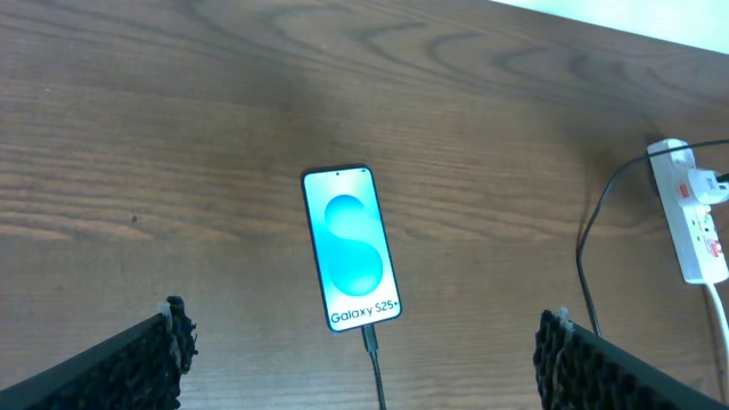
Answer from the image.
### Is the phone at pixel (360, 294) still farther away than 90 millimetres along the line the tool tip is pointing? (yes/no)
yes

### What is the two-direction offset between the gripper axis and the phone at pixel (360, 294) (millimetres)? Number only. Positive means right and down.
(-7, 162)

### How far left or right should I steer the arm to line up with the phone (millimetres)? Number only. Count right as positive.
-7

